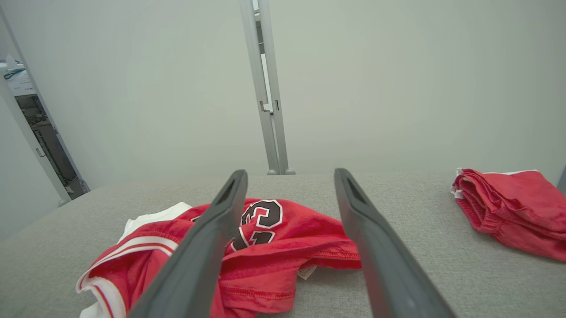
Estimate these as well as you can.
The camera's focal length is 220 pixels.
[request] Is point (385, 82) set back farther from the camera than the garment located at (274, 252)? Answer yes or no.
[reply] yes
